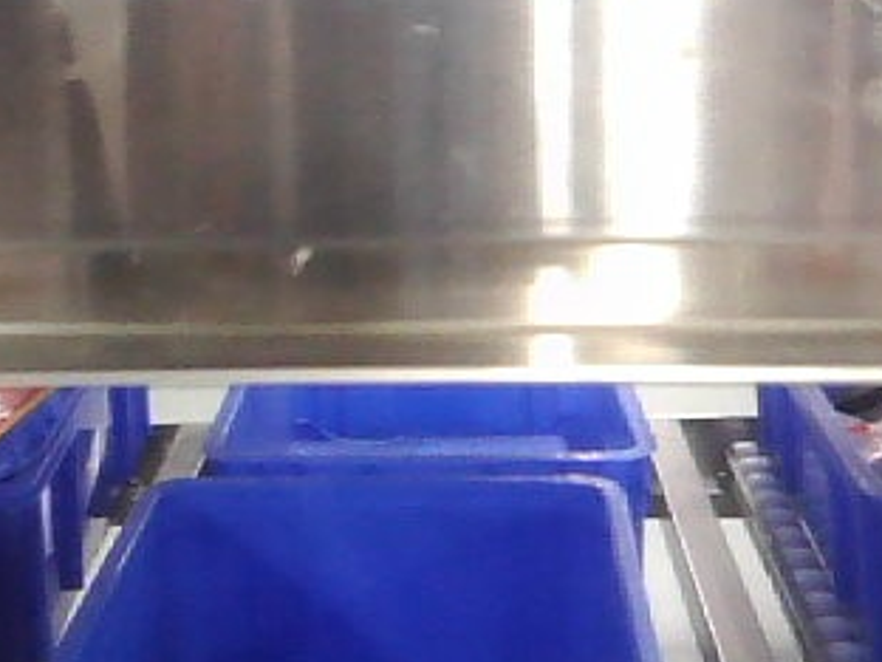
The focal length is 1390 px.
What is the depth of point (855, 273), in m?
0.332
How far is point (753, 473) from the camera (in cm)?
133.3
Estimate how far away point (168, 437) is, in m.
1.421
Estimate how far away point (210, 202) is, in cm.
30.1
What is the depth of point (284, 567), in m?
0.959
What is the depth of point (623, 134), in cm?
29.4
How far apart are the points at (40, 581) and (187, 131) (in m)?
0.769
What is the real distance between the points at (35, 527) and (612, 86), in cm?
78.5
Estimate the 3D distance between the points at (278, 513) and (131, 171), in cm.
67.9
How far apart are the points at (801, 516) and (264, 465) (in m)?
0.523
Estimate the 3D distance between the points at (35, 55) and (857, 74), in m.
0.173
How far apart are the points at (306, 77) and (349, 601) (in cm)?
72.4
